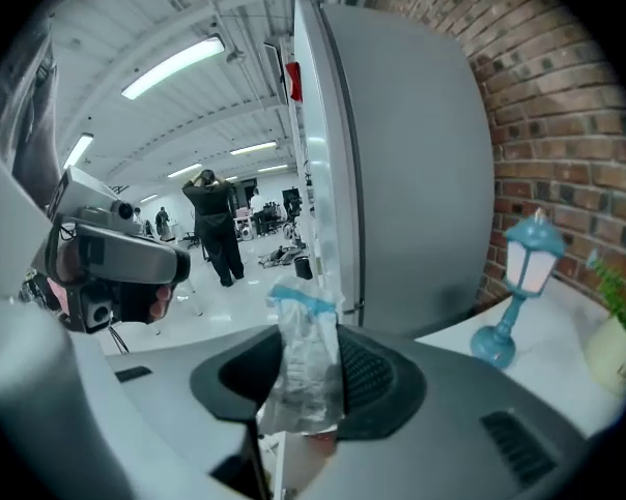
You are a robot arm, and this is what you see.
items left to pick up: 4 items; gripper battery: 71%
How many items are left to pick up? 4 items
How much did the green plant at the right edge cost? The photo can't tell me what the plant cost.
How far is the surface at (x=198, y=130) from me, looking through this camera? Use feet. Spell it out. seven feet
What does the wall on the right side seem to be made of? Brick
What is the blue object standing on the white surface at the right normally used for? Giving light
